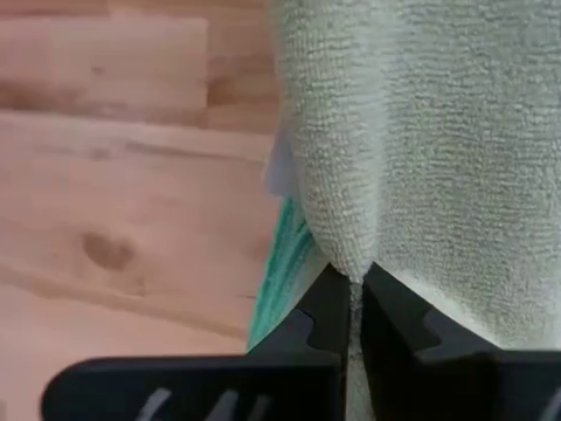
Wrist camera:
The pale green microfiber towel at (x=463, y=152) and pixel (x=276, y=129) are 67 mm apart.
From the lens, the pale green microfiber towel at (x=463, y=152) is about 114 mm away.
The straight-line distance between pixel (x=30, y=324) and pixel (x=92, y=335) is 46 mm.
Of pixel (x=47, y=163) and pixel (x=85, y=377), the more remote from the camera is pixel (x=47, y=163).
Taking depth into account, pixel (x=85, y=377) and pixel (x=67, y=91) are 187 mm apart.
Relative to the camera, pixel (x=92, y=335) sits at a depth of 217 mm.
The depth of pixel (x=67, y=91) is 188 mm.
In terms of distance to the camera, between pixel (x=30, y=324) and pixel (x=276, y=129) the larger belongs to pixel (x=30, y=324).
